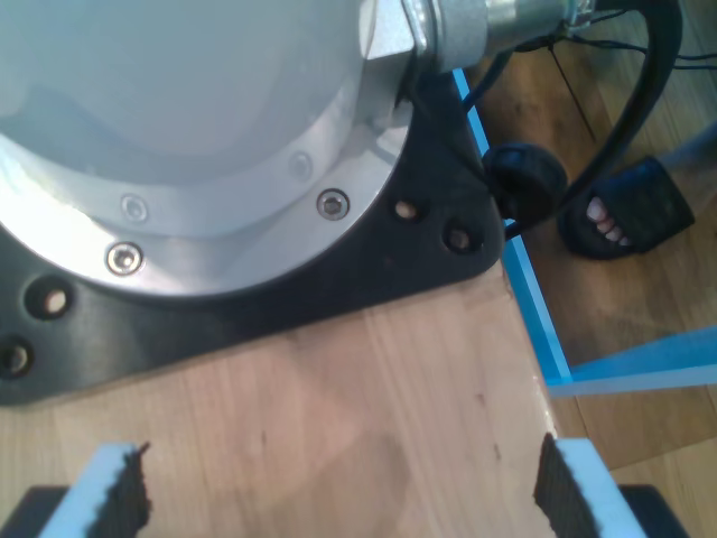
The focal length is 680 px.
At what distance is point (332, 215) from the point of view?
170 mm

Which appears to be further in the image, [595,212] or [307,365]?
[595,212]

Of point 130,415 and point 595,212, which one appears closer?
point 130,415

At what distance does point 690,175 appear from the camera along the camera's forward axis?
101.8 centimetres

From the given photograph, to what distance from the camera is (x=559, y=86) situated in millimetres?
1070

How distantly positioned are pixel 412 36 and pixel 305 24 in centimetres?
7.1

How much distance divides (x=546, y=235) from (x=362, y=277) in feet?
2.885

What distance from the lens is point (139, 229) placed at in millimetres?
128

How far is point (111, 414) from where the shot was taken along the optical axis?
177 mm

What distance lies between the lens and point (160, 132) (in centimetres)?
9.1

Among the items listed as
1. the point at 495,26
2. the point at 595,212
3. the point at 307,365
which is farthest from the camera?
the point at 595,212

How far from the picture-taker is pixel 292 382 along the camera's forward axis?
183 mm

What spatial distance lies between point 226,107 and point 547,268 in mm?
964

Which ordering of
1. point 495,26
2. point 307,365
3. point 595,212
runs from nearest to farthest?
point 495,26 → point 307,365 → point 595,212

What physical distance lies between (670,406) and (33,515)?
1.006 metres

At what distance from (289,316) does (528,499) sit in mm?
80

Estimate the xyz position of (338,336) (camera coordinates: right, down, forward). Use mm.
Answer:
(-6, 17, 186)

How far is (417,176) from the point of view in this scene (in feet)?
0.592

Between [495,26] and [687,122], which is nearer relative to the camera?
[495,26]

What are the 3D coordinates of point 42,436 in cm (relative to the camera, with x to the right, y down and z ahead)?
(-8.1, 4.1, 17.5)

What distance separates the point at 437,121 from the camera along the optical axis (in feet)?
0.617

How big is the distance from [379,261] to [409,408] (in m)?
0.040

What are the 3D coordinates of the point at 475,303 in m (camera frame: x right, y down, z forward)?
(0.032, 0.008, 0.191)
